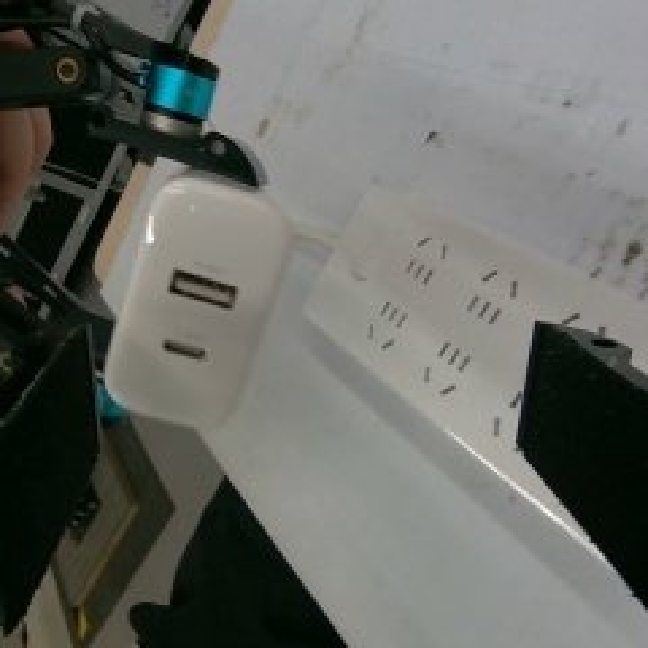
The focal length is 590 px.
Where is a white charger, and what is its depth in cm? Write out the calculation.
Position in the image: (217, 230)
Edges: (162, 420), (233, 185)
Size in the image = √((233 − 162)² + (420 − 185)²) = 245 px
Actual size ≈ 4.9 cm
Depth = focal length × actual size ÷ size in the image = 590 × 4.9 ÷ 245 = 11.8 cm
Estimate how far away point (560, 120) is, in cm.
29.0
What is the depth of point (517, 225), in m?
0.294
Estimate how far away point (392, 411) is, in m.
0.324
